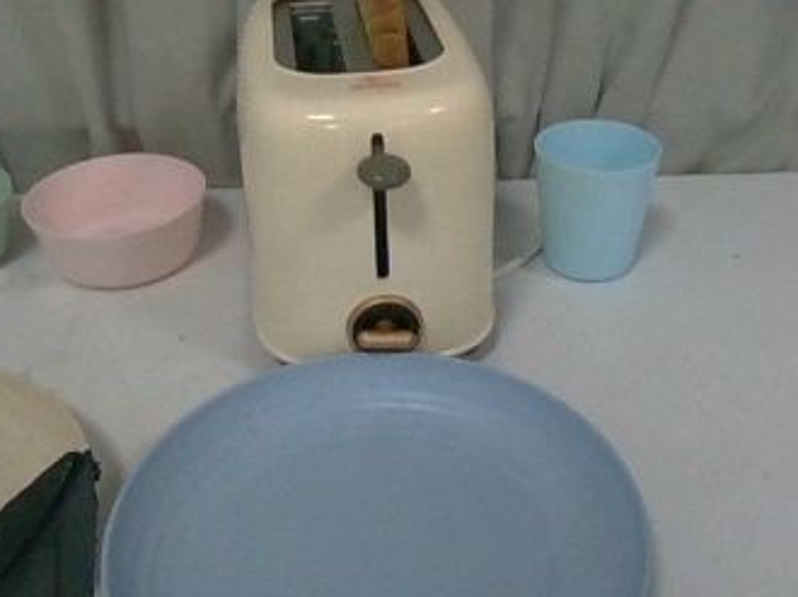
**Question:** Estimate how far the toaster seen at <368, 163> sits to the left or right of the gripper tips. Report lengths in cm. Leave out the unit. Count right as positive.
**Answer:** -1.1

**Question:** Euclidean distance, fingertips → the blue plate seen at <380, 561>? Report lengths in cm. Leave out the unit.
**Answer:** 33.3

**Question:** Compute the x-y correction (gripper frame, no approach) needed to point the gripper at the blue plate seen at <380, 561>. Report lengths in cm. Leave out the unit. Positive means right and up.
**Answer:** [-0.6, -25.6]

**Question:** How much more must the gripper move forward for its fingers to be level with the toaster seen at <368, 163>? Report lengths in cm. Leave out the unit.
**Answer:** 32.4

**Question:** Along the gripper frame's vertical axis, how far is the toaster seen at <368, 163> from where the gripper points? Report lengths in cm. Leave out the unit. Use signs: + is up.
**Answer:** -12.0

